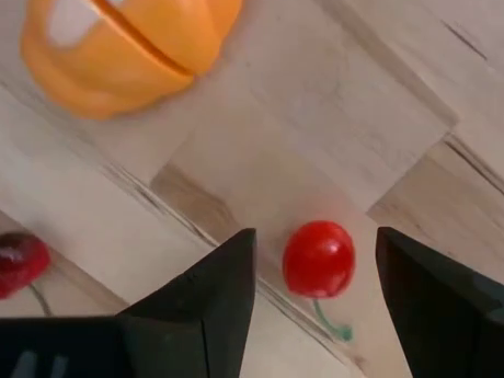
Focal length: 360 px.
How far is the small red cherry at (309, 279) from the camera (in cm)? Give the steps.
Actual size ≈ 2.1 cm
Endpoints: (284, 279), (351, 281)
Size in the image = √((351 - 284)² + (281 - 279)²) = 67 px
Distance from the camera = focal length · actual size / size in the image = 360 · 2.1 / 67 = 11.3 cm
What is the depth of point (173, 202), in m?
0.12
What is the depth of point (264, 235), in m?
0.13
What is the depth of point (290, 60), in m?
0.11
